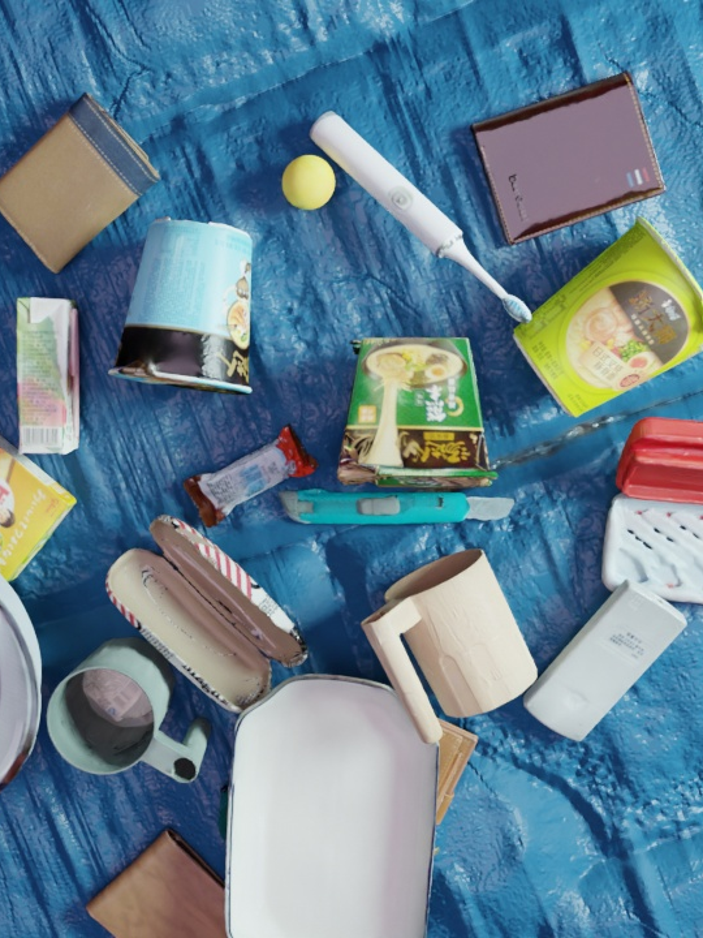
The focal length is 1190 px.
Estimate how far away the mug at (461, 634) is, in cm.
90.2
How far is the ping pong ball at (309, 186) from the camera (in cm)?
90.9
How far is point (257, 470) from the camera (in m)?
0.934
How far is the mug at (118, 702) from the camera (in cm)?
93.9
